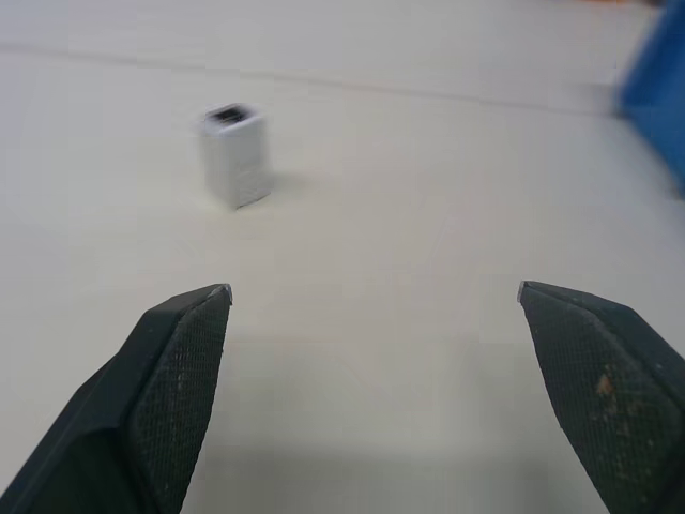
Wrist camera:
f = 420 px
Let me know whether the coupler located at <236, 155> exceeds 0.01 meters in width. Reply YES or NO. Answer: YES
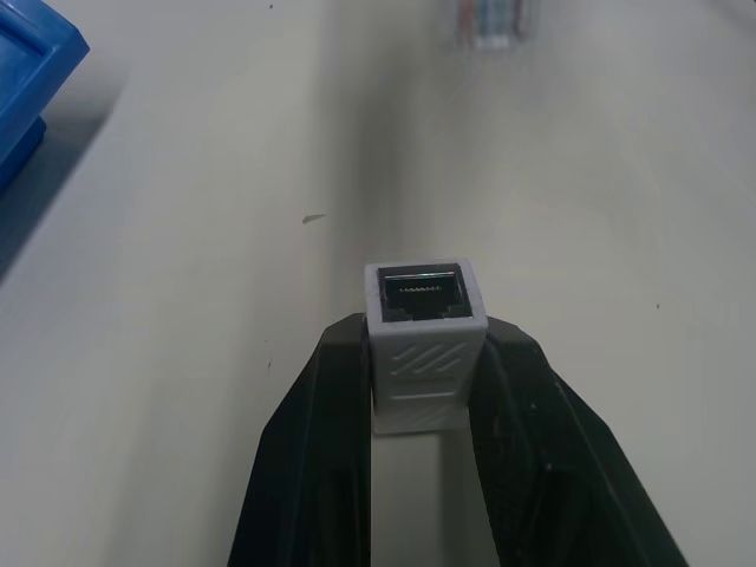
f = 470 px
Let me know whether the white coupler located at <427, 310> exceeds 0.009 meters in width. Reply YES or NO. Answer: YES
